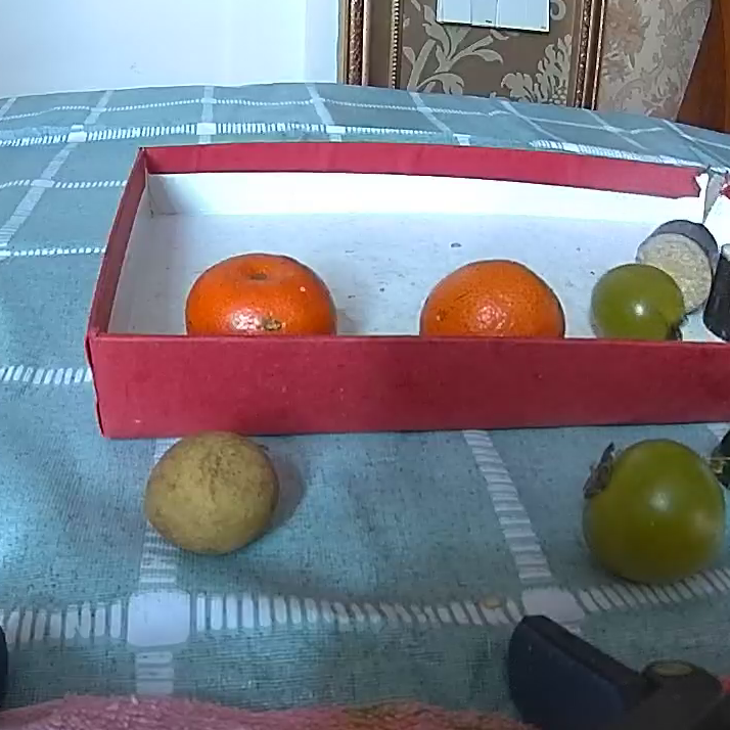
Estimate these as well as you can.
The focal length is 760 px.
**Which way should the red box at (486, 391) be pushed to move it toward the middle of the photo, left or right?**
left

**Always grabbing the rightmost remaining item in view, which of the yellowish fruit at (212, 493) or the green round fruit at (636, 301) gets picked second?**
the yellowish fruit

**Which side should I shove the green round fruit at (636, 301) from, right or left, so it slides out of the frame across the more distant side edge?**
right

